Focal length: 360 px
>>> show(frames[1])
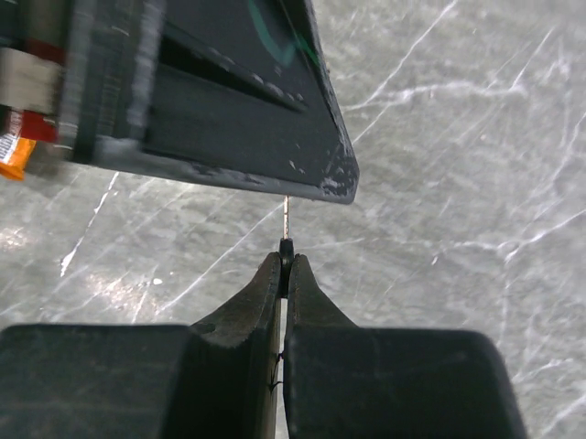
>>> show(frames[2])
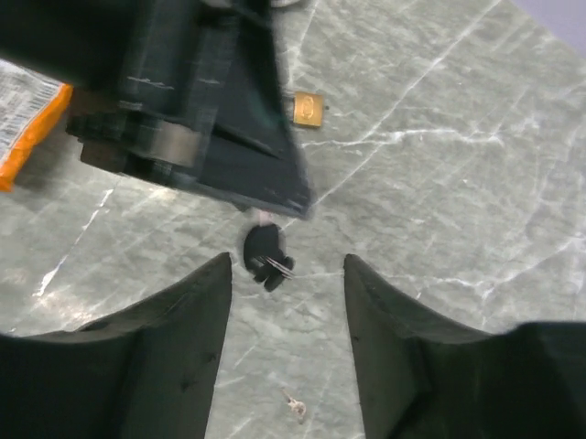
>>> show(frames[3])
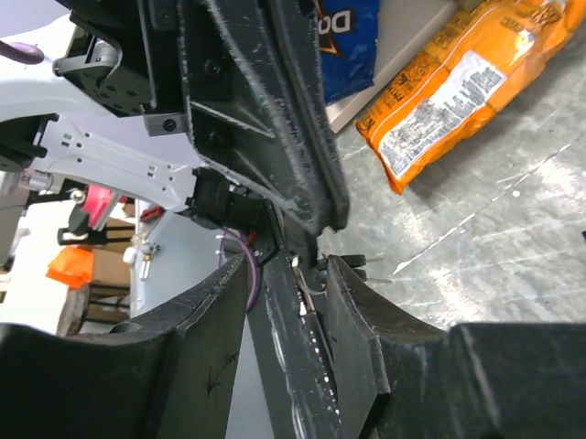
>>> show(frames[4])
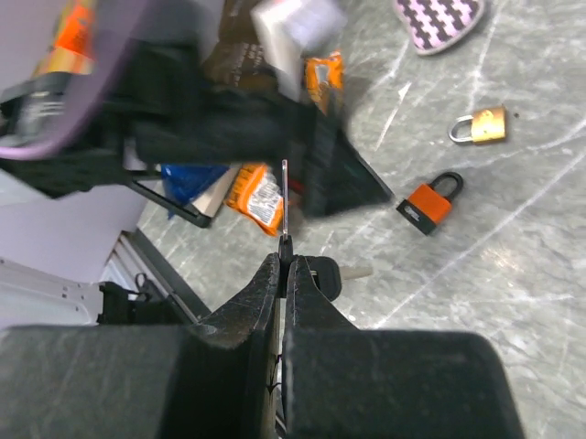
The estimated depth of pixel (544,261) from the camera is 323 mm.
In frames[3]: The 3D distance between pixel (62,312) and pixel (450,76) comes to 2454 mm.
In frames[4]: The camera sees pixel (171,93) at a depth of 218 mm.
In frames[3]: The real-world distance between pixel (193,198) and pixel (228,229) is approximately 120 mm.
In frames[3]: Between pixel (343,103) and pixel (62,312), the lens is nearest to pixel (343,103).
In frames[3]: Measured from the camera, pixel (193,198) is 540 mm away.
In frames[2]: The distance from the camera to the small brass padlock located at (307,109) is 392 mm.
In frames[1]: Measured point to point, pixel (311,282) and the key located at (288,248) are 35 mm apart.
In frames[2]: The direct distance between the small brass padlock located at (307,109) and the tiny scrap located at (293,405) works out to 311 mm.
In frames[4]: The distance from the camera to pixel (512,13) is 405 mm.
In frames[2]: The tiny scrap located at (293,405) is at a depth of 363 mm.
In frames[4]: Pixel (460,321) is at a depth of 353 mm.
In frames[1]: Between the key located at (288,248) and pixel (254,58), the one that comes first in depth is pixel (254,58).
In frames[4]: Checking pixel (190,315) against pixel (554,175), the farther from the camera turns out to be pixel (190,315).
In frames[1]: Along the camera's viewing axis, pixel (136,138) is 64 mm out.
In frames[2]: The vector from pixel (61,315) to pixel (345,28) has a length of 432 mm.
